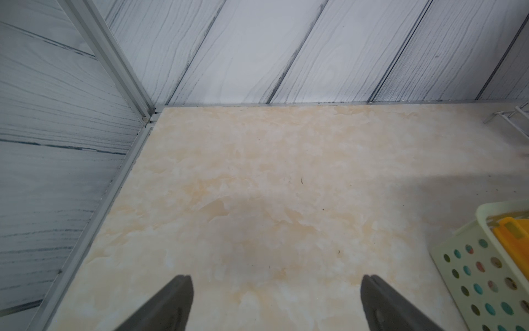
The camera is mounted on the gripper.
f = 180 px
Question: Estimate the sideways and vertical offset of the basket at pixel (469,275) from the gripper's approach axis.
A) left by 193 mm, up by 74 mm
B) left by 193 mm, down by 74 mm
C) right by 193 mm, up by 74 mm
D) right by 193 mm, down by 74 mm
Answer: D

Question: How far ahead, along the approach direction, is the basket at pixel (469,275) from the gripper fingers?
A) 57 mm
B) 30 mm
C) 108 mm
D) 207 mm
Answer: A

